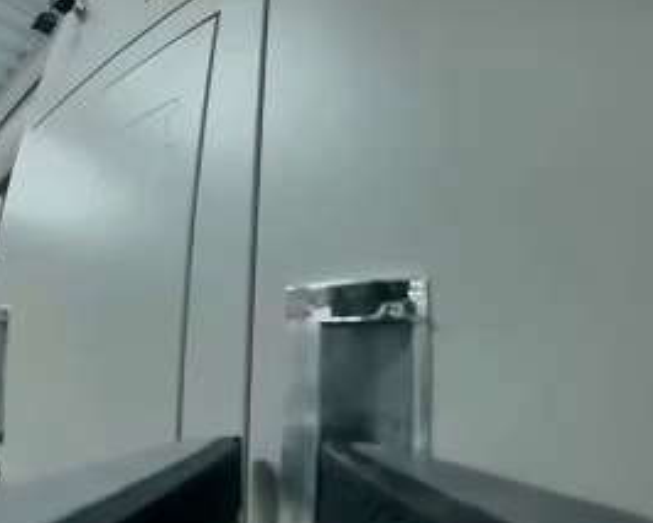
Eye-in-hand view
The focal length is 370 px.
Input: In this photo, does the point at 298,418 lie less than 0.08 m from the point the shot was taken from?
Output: No.
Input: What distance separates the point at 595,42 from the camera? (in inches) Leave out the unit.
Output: 3.2
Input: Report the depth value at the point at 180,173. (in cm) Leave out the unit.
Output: 14.9
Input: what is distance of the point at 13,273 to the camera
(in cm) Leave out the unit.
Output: 23.4
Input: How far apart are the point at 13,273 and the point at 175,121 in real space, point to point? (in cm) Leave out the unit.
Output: 20.6
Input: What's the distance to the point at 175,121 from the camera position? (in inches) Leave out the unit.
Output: 6.3
